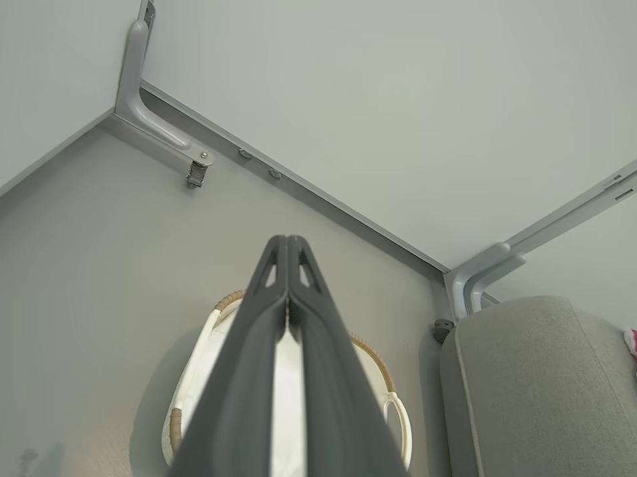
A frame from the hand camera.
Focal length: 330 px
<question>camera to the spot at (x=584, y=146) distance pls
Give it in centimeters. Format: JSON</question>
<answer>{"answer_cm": 73.0}</answer>
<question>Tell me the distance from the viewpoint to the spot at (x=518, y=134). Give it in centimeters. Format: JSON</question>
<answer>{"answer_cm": 73.0}</answer>
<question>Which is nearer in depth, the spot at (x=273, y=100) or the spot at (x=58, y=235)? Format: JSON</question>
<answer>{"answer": "spot at (x=58, y=235)"}</answer>
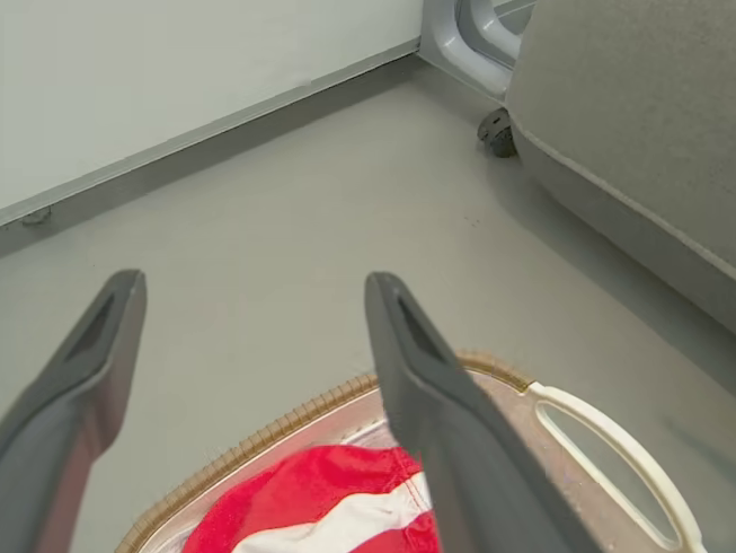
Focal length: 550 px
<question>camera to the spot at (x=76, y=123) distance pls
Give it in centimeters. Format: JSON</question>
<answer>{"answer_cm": 56.9}</answer>
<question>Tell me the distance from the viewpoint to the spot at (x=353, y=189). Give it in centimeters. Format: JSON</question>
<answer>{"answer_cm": 73.5}</answer>
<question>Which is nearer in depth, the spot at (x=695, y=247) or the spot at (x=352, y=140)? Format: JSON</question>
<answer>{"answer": "spot at (x=695, y=247)"}</answer>
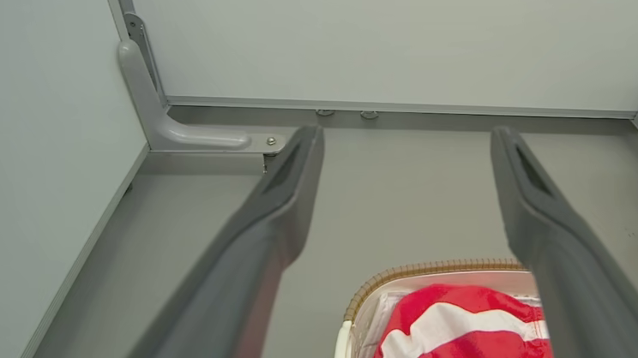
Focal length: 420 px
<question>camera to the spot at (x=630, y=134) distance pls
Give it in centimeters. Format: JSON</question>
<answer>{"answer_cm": 85.6}</answer>
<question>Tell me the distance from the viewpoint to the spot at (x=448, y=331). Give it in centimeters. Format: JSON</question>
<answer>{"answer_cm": 41.1}</answer>
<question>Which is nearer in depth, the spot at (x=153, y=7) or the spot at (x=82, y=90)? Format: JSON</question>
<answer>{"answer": "spot at (x=82, y=90)"}</answer>
